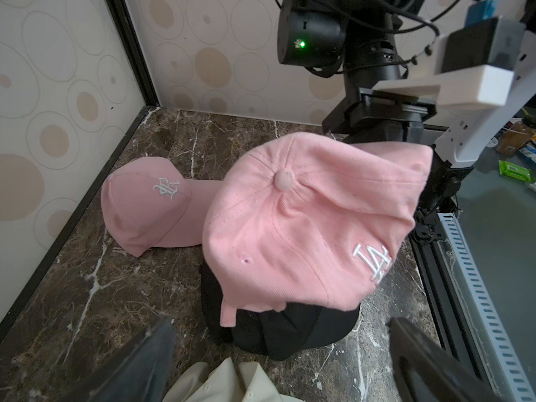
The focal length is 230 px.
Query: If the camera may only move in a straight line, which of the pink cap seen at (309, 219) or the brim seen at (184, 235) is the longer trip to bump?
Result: the brim
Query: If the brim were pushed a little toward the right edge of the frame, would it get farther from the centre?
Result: no
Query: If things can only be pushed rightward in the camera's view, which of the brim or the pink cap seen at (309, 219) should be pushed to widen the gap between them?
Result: the pink cap
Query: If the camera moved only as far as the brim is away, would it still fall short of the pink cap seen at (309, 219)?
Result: no
